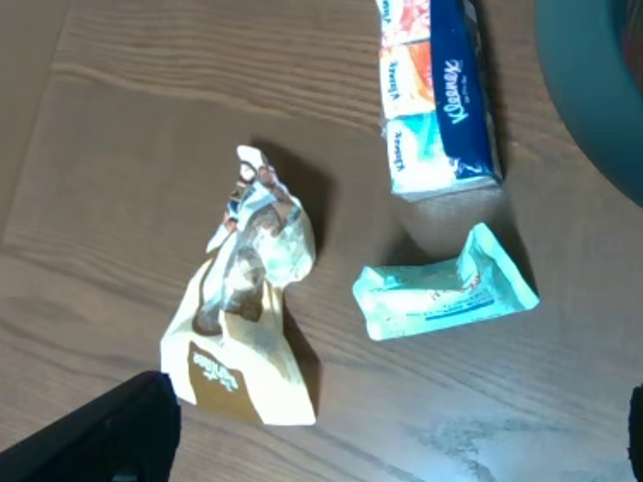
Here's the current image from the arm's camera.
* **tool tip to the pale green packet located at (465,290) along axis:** 23.5cm
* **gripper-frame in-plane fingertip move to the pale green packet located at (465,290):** 4.1cm to the right; 13.8cm down
